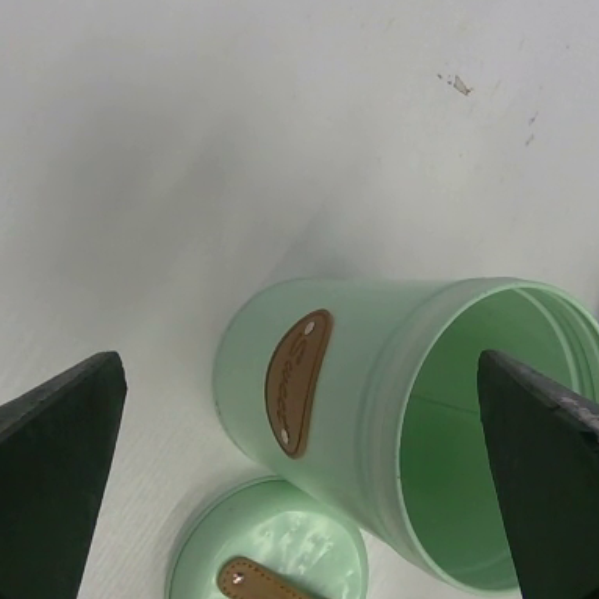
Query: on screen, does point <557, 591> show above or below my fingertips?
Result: Below.
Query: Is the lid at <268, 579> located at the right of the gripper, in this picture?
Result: No.
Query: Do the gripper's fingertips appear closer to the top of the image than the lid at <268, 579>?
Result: Yes.
